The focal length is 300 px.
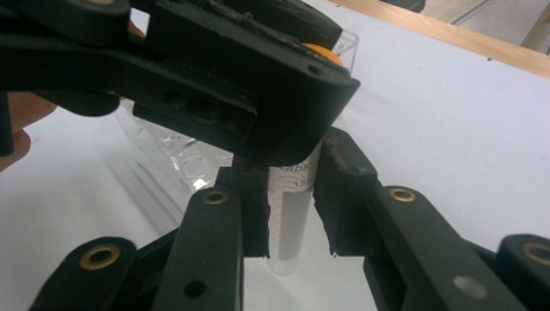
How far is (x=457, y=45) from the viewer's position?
1.271ft

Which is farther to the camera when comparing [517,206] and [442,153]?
[442,153]

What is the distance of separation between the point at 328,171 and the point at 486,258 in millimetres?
42

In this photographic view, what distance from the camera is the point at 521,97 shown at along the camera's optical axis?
0.930 ft

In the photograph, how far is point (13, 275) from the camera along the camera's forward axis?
0.17 m

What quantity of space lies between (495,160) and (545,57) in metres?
0.24

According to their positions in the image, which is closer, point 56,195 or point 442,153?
point 56,195

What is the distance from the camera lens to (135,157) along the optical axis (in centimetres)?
23.1

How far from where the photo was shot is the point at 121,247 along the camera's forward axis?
61 millimetres

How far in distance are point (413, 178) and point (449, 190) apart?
2.5 centimetres

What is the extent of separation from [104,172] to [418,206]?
21.9 centimetres

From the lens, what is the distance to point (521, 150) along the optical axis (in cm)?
24.0

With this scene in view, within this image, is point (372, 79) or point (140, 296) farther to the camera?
point (372, 79)

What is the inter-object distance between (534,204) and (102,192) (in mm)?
298

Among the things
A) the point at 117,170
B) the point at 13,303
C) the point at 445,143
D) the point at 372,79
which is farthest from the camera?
the point at 372,79

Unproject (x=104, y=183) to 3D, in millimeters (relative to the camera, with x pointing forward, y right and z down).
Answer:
(214, -123, 21)

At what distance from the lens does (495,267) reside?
65mm

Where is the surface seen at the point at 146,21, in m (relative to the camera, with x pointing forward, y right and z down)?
(0.373, -0.161, -0.168)

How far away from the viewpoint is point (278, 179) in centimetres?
9.5

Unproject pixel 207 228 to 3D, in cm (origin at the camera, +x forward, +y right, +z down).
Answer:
(6.4, -1.4, 1.6)

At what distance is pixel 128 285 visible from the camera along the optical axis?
56 mm

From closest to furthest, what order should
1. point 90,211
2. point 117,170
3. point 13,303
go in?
point 13,303 < point 90,211 < point 117,170

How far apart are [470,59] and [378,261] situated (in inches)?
13.23
